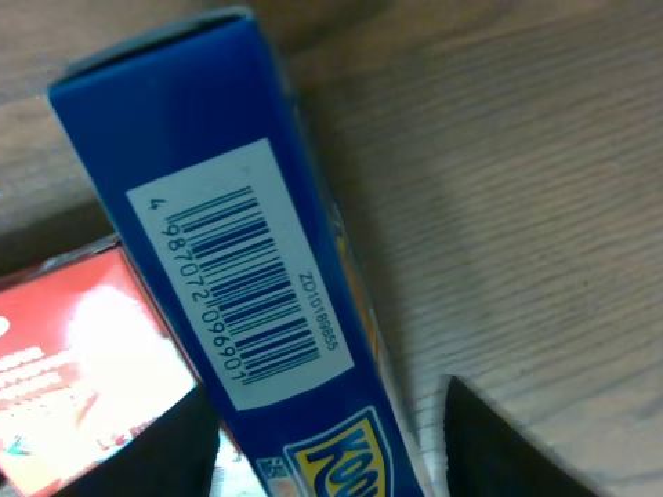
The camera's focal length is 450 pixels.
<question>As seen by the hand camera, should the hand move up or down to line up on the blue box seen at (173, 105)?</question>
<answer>up</answer>
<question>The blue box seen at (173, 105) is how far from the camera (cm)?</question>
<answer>5.2</answer>
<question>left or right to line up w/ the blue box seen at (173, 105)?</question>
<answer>left</answer>
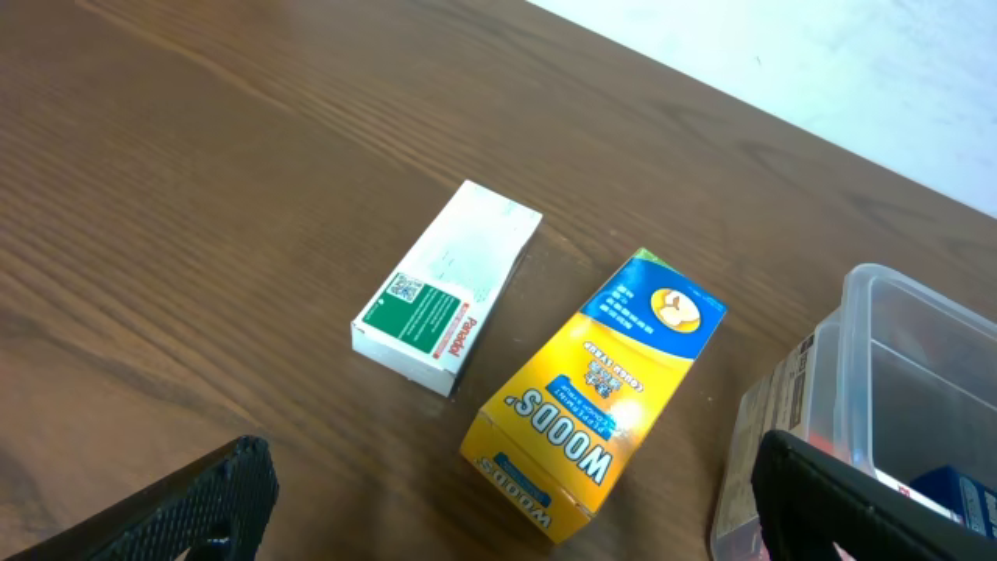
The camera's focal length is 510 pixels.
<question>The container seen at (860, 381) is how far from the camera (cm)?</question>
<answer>17.3</answer>
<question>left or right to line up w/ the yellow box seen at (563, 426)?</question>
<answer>right</answer>
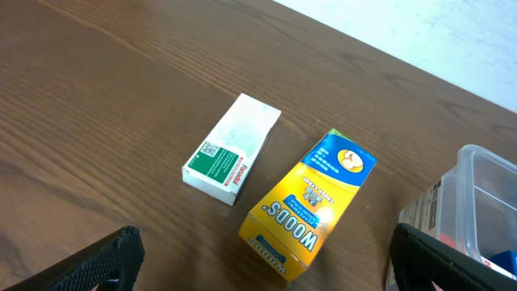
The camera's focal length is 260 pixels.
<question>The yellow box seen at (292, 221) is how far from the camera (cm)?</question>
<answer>19.8</answer>
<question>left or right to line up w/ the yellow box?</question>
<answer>right</answer>
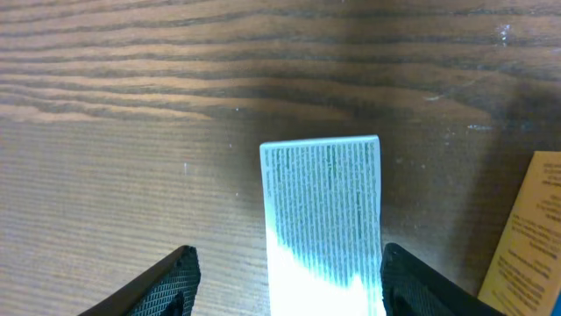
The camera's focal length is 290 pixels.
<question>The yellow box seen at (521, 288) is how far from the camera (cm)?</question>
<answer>10.3</answer>
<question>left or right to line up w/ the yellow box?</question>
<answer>right</answer>
